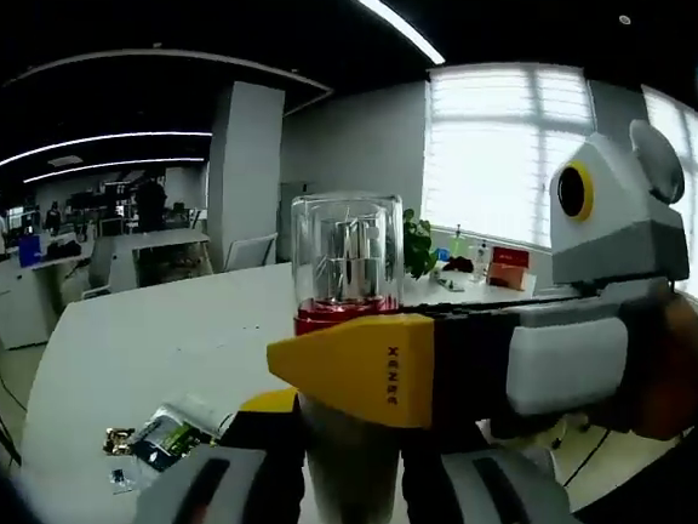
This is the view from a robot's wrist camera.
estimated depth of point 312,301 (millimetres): 78
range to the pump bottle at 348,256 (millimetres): 75
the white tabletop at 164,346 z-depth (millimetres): 505
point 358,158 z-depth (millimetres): 2978
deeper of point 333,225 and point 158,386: point 158,386
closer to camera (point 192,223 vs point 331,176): point 331,176
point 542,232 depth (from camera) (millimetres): 1792
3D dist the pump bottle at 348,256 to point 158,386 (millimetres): 552
